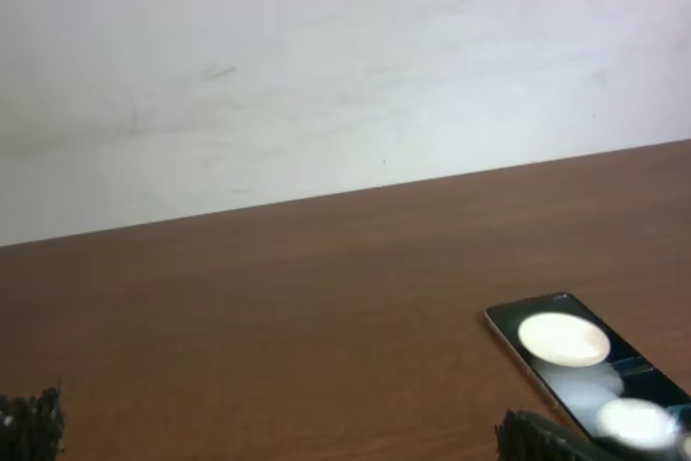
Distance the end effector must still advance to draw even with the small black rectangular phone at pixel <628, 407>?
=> approx. 5.6 inches
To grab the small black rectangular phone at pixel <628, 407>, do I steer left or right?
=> right
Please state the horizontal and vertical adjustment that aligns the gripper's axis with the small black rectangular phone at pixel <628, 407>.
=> right: 8.0 inches; down: 5.0 inches
